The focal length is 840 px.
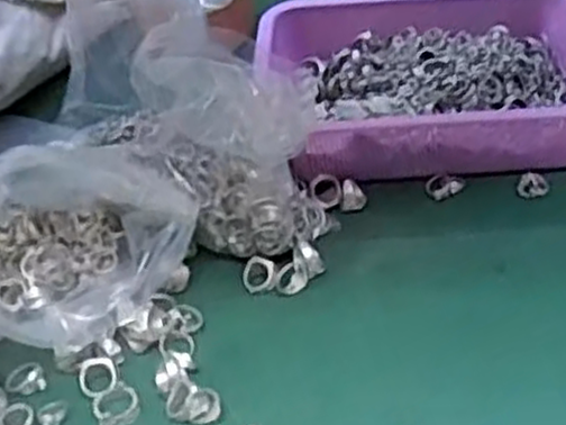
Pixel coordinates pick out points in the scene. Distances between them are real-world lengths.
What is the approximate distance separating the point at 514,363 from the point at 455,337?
0.046 metres

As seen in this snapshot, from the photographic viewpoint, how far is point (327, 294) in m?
0.625

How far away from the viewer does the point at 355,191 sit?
696 mm

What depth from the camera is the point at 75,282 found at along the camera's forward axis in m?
0.621

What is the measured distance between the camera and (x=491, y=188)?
69.9 cm

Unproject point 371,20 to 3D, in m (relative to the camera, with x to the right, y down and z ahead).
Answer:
(0.086, -0.185, 0.824)

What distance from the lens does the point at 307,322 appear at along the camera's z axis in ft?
1.988

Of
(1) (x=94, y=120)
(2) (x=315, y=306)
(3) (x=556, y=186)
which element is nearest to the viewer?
(2) (x=315, y=306)

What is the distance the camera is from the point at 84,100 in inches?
31.41

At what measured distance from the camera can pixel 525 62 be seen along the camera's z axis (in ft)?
2.502

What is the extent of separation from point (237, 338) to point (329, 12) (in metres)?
0.364

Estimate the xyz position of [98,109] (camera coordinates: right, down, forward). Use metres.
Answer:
(-0.168, -0.093, 0.807)

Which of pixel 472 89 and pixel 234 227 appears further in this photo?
pixel 472 89

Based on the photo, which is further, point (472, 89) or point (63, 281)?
point (472, 89)

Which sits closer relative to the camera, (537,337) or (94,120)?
(537,337)

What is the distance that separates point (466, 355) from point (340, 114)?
266 mm

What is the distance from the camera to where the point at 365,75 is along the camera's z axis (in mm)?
779

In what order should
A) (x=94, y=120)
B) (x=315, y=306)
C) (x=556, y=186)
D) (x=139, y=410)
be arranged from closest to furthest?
(x=139, y=410) → (x=315, y=306) → (x=556, y=186) → (x=94, y=120)

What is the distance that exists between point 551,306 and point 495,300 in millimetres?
41

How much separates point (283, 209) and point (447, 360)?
161 mm

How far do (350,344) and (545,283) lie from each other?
157mm

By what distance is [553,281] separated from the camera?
60.9 centimetres

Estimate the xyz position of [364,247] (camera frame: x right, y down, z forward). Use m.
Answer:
(0.064, 0.028, 0.660)
